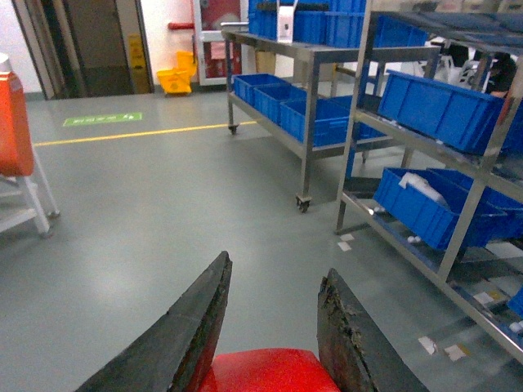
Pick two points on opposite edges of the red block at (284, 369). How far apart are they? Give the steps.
True size ~ 2.7 cm
Edges: (210, 369), (324, 369)
Size in pixels = 324 - 210 = 114 px
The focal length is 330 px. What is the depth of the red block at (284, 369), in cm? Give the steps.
Depth = focal length * true size / size in pixels = 330 * 2.7 / 114 = 7.8 cm
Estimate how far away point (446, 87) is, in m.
1.057
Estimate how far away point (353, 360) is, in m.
0.071
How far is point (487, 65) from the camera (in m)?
1.531
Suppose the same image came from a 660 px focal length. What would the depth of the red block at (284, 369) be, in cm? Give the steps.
Depth = focal length * true size / size in pixels = 660 * 2.7 / 114 = 15.6 cm
